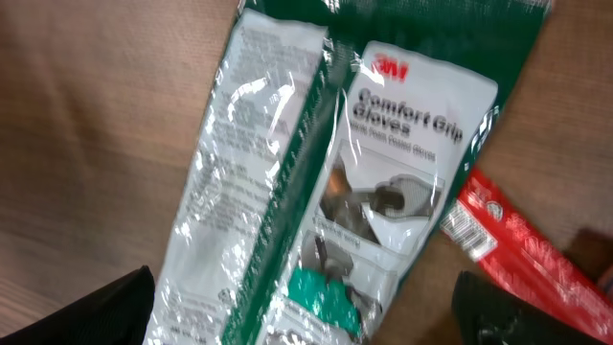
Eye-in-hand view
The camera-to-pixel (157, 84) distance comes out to 18.5 centimeters.
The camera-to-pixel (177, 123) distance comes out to 18.4 centimeters.
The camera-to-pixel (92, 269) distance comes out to 21.1 centimeters.
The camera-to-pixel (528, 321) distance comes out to 6.5 centimeters.
